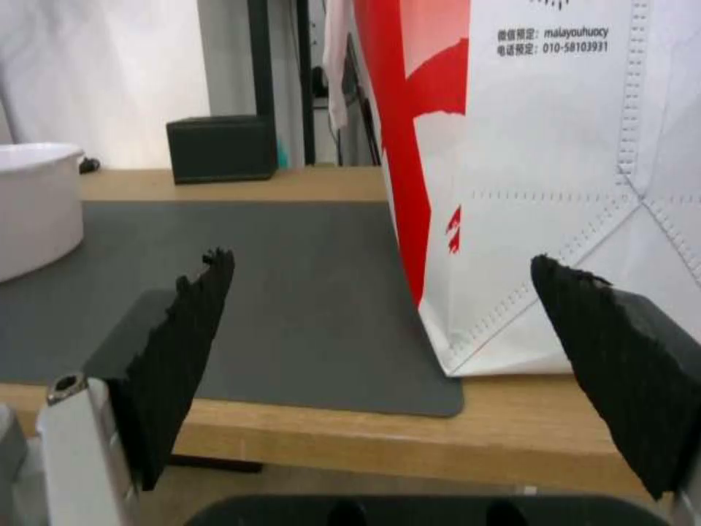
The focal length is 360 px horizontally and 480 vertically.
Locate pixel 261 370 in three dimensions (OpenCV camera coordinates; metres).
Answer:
(-0.078, 0.070, 0.308)

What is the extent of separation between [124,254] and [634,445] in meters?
0.562

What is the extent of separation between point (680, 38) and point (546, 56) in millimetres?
75

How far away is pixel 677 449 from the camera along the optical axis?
76 mm

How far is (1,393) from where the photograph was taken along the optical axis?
0.292m

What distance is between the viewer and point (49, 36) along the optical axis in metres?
0.874

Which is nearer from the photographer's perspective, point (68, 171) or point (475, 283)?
point (475, 283)

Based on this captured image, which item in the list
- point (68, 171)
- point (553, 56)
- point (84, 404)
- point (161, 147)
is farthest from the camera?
point (161, 147)

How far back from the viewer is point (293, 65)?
1408mm

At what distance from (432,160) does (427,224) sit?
3.5 cm

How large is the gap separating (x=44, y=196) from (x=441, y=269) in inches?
17.99

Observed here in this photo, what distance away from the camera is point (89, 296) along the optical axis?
0.403m

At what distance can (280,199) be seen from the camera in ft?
2.200

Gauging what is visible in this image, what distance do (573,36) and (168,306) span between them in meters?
0.247

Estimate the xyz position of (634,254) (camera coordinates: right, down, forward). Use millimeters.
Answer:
(195, -5, 241)

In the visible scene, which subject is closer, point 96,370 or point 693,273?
point 96,370

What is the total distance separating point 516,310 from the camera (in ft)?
0.845

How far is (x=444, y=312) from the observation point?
26.7 cm

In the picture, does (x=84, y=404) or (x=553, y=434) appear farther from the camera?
(x=553, y=434)

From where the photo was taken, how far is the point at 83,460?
6.4 centimetres

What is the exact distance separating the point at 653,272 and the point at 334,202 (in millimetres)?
483

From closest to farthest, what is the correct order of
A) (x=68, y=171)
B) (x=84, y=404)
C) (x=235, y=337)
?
(x=84, y=404) < (x=235, y=337) < (x=68, y=171)

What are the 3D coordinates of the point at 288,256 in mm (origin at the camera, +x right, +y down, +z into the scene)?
(-85, -7, 478)
